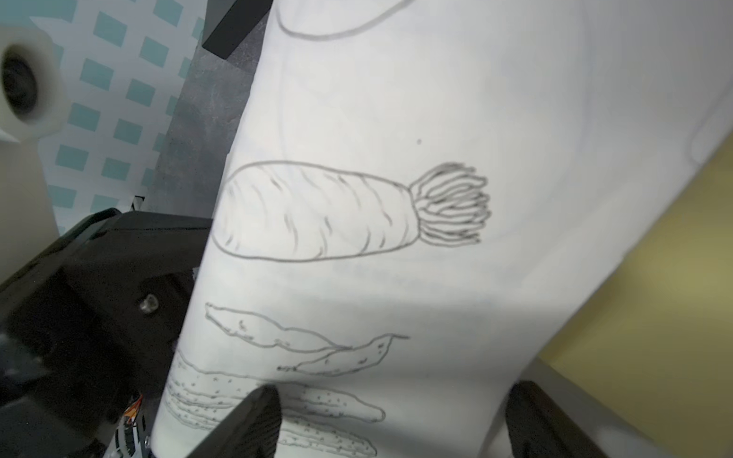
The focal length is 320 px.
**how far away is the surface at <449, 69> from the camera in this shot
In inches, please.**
2.4 inches

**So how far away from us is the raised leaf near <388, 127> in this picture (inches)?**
2.7 inches

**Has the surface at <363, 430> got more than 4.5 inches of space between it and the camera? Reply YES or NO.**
NO

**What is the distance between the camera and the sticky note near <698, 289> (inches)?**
2.9 inches

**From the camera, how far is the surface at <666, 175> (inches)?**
2.2 inches

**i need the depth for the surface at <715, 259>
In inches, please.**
2.8 inches

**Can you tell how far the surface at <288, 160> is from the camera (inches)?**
2.9 inches

